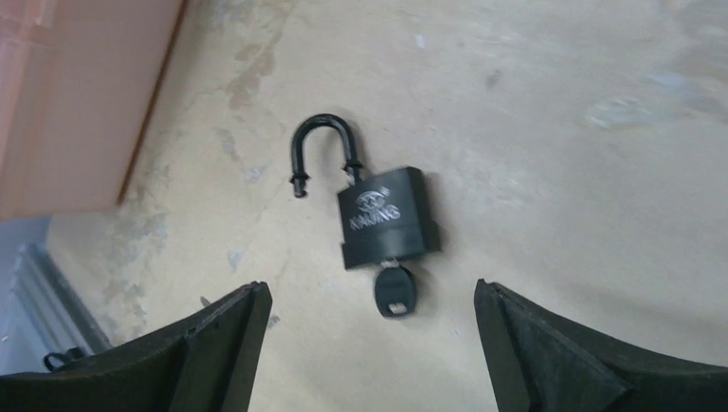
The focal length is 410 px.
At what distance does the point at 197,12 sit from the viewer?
0.369m

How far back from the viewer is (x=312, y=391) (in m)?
0.280

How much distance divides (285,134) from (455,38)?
0.137 meters

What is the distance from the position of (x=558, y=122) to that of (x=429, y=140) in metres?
0.069

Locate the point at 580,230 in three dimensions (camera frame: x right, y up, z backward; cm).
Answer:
(10.1, -1.2, -18.9)

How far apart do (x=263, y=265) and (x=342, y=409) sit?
0.115 meters

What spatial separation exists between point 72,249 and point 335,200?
0.404 metres

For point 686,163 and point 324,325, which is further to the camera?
point 324,325

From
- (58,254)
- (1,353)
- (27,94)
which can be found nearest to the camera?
(27,94)

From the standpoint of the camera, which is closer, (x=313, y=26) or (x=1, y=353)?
(x=313, y=26)

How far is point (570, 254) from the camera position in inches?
7.52

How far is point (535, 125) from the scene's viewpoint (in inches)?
7.96

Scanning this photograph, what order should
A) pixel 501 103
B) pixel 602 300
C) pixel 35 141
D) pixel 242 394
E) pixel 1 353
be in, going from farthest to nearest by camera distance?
pixel 1 353
pixel 35 141
pixel 501 103
pixel 602 300
pixel 242 394

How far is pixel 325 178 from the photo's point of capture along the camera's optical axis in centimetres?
27.8

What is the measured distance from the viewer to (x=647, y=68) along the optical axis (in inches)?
6.92

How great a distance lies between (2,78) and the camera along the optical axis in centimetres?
30.2

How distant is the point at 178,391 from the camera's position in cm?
8.0

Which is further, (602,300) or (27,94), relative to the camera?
(27,94)

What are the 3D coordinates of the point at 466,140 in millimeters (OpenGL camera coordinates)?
(56, 36, -223)

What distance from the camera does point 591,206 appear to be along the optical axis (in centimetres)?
18.7

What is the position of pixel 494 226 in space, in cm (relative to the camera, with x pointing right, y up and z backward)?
(6.8, -1.1, -21.2)

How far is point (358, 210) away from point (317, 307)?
86 millimetres

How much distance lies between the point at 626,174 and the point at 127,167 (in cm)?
42.6
